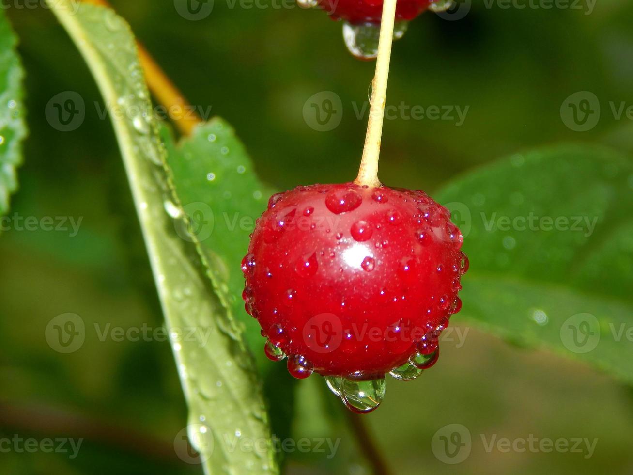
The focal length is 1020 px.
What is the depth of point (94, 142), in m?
0.15
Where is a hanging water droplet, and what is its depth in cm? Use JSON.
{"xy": [368, 39], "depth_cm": 10.1}
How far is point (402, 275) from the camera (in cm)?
8.4
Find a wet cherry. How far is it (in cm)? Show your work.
Location: (354, 278)
Opposite edges: (245, 285), (462, 272)
Apparent size = √((462 − 245)² + (285 − 272)²) = 217 px
Real size ≈ 1.8 cm
Distance = focal length × real size / apparent size = 1020 × 1.8 / 217 = 8.5 cm
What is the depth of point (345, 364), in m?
0.09
